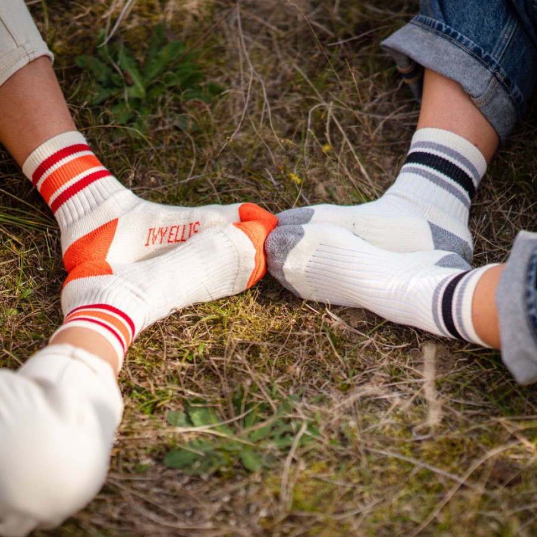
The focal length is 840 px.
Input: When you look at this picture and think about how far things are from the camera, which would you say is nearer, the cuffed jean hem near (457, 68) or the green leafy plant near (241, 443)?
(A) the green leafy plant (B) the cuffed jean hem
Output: A
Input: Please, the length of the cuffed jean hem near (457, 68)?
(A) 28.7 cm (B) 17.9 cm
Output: B
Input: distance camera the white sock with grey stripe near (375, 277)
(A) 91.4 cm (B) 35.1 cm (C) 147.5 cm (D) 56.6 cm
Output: A
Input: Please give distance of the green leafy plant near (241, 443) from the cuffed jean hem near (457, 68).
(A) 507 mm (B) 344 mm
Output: A
